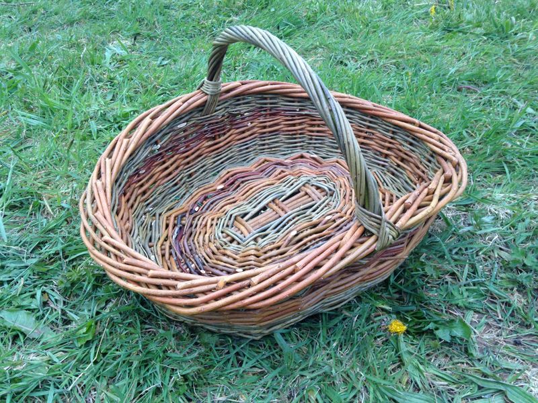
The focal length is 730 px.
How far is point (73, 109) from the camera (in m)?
1.110
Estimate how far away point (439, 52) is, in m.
1.224
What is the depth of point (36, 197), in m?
0.964
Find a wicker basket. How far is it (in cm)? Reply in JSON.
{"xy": [263, 195], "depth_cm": 93.5}
